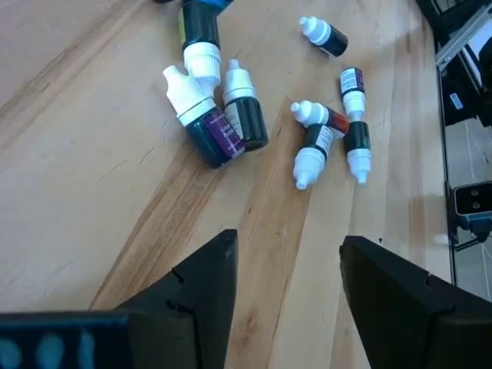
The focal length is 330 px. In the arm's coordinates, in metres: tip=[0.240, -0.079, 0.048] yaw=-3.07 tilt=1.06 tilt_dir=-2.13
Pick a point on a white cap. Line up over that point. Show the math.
White cap: pixel (201, 51)
Where the gripper would land: (236, 258)
Offset right in the picture ~ -0.033 m
Offset up in the picture ~ 0.071 m
Picture right, in the arm's axes = (cos(yaw), sin(yaw)) = (cos(-3.07), sin(-3.07)) = (-0.997, -0.072)
Picture up, in the arm's axes = (-sin(yaw), cos(yaw)) = (0.072, -0.997)
Move = offset right * picture right + offset up * picture up = -0.033 * (-0.997, -0.072) + 0.071 * (0.072, -0.997) = (0.038, -0.068) m
Target = tip + move = (0.240, -0.079) + (0.038, -0.068) = (0.278, -0.147) m
Distance to move = sqrt(0.038**2 + (-0.068)**2) = 0.078 m
Lined up before moving (within 0.02 m)? 0.078 >= 0.02, so no
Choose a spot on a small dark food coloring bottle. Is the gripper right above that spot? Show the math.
Small dark food coloring bottle: pixel (324, 35)
Where the gripper would land: (236, 258)
Offset right in the picture ~ 0.042 m
Offset up in the picture ~ 0.134 m
Picture right, in the arm's axes = (cos(yaw), sin(yaw)) = (cos(-3.07), sin(-3.07)) = (-0.997, -0.072)
Picture up, in the arm's axes = (-sin(yaw), cos(yaw)) = (0.072, -0.997)
Move = offset right * picture right + offset up * picture up = 0.042 * (-0.997, -0.072) + 0.134 * (0.072, -0.997) = (-0.032, -0.137) m
Target = tip + move = (0.240, -0.079) + (-0.032, -0.137) = (0.208, -0.216) m
Distance to move = sqrt((-0.032)**2 + (-0.137)**2) = 0.141 m
Lined up (within 0.02 m)? 0.141 >= 0.02, so no
